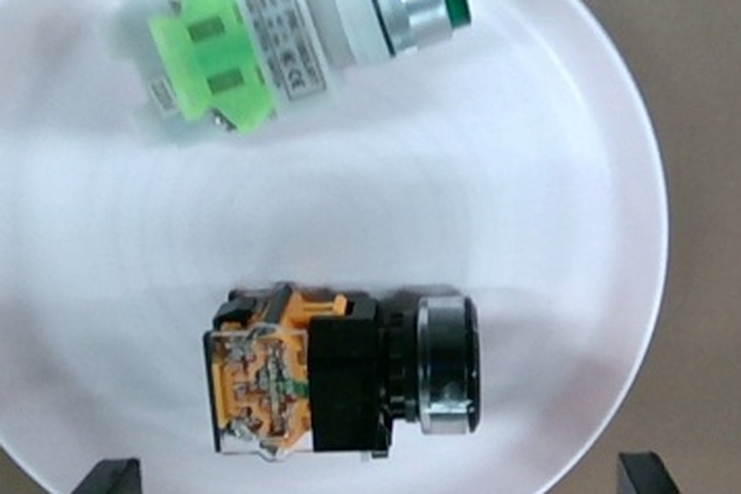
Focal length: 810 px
For the fingers to point straight at the component @ <314, 370>, how much horizontal and vertical travel is needed? Give it in centimetres. Use signs: + is right and up. Answer: (-1.7, 0.9)
How far to go forward till I'm level with the white plate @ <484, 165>? Give it in centimetres. Answer: 5.7
Vertical misalignment, gripper frame, to the white plate: how much and which way? Give it in centimetres. Positive means up. Answer: 5.7
